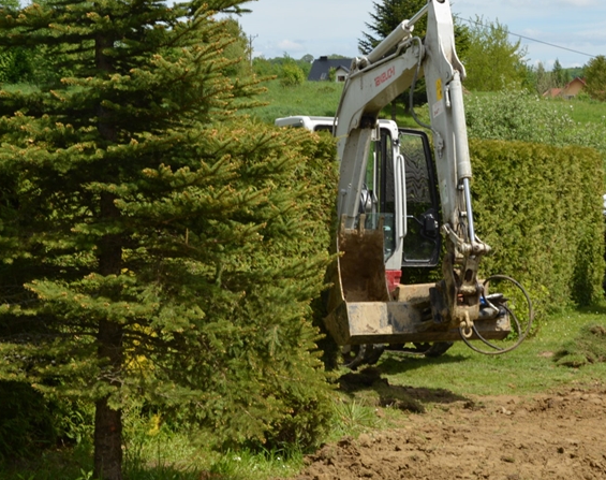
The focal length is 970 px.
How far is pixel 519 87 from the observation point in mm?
34212

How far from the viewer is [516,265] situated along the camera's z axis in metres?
14.8

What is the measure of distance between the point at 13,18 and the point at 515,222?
10420mm

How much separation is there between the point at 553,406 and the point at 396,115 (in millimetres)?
28164

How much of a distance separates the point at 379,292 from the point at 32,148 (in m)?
5.99

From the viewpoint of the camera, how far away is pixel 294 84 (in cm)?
5813

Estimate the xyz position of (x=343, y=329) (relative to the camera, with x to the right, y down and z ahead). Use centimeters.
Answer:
(41, 90, 973)

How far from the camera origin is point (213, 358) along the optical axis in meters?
5.94

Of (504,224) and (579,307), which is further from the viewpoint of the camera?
(579,307)

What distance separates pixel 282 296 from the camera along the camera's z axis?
20.0ft

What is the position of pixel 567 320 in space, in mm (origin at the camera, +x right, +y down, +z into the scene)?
(4567, 1381, 16380)

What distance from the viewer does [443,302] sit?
9.31m

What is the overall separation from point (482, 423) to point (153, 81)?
17.2 feet

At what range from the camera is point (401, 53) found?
9803 mm

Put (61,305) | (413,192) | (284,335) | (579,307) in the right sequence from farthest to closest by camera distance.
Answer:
(579,307)
(413,192)
(284,335)
(61,305)

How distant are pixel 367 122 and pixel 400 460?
427 cm

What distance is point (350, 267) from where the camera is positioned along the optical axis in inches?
426

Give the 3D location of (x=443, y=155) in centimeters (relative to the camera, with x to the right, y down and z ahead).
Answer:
(133, -80, 915)

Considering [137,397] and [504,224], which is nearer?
[137,397]

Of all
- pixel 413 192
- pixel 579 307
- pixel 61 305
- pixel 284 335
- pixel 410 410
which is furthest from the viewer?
pixel 579 307

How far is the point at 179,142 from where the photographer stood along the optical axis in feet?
18.4

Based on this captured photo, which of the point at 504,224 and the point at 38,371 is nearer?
the point at 38,371

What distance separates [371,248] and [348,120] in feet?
4.71
